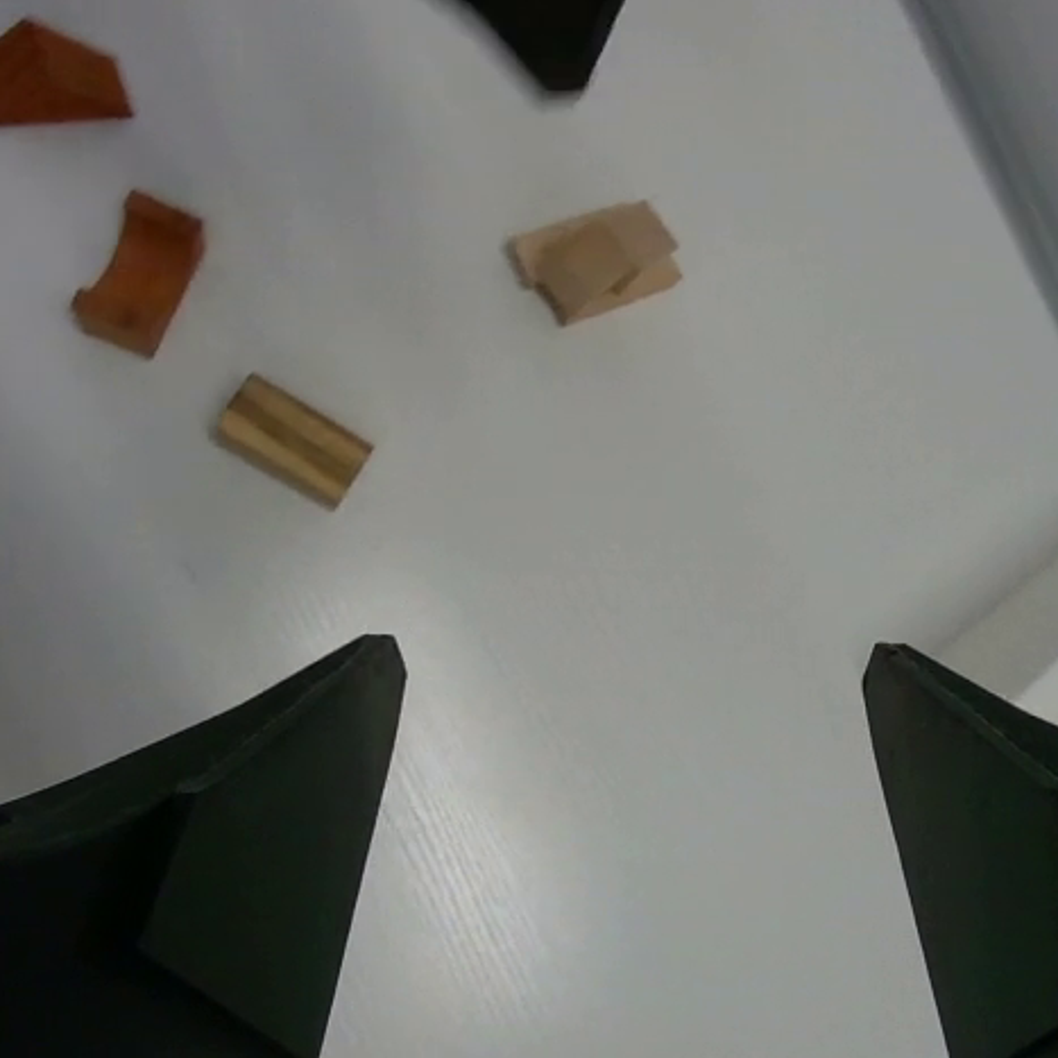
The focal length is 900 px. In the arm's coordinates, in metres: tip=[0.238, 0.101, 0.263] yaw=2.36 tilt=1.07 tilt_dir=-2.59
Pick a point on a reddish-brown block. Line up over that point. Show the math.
Reddish-brown block: pixel (39, 75)
Where the gripper would land: (391, 689)
Gap right in the image ≈ -0.155 m
Gap up in the image ≈ 0.252 m
Image right, in the arm's axes = (cos(yaw), sin(yaw)) = (cos(2.36), sin(2.36)) = (-0.710, 0.704)
Image up, in the arm's axes = (-sin(yaw), cos(yaw)) = (-0.704, -0.710)
Move = gap right × image right + gap up × image up = -0.155 × (-0.710, 0.704) + 0.252 × (-0.704, -0.710) = (-0.067, -0.288) m
Goal = tip + move = (0.238, 0.101) + (-0.067, -0.288) = (0.171, -0.187) m
Length of the move = √((-0.067)² + (-0.288)²) = 0.296 m
Lined up already (within 0.02 m)? 0.296 ≥ 0.02, so no
